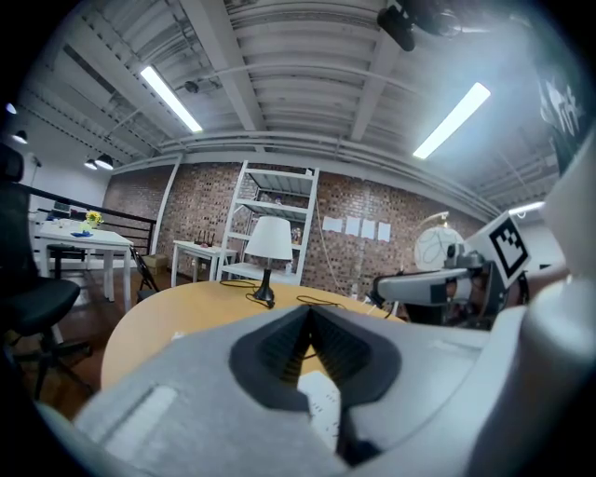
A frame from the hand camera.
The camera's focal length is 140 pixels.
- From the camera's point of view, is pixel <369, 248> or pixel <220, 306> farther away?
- Looks like pixel <369, 248>.
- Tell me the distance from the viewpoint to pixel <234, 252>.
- 6.0 ft, roughly.
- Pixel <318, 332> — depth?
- Approximately 0.3 ft.
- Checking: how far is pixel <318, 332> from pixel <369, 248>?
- The distance is about 6.7 ft.
